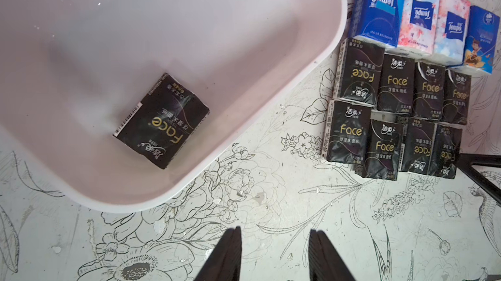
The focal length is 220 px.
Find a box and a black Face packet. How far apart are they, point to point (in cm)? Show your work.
Box: at (376, 12), depth ≈ 23.1 cm
Black Face packet: at (359, 65), depth ≈ 23.5 cm
Offset in the image plane ≈ 5.4 cm
Depth offset = 23.5 − 23.1 = 0.4 cm
Total distance = √(offset in the image plane² + depth offset²) = √(5.4² + 0.4²) = 5.4 cm
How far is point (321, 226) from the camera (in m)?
0.258
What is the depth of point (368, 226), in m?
0.275
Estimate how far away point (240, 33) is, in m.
0.221
